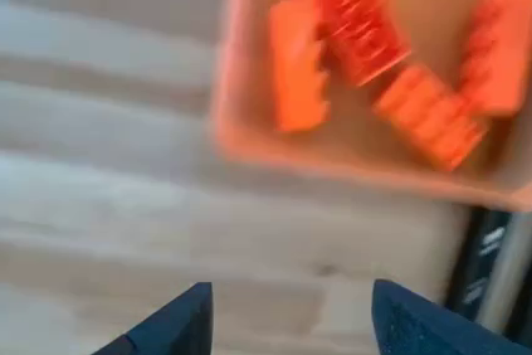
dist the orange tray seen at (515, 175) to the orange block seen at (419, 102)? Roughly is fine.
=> approx 7 centimetres
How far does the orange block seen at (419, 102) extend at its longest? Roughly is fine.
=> That's around 6 centimetres.
